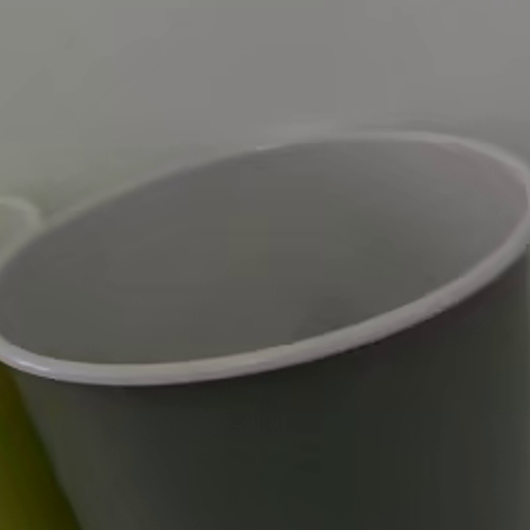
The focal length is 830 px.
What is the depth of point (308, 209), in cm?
39.7
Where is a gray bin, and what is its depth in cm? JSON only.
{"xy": [320, 524], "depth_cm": 23.9}
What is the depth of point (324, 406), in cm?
22.2
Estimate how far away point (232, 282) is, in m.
0.401
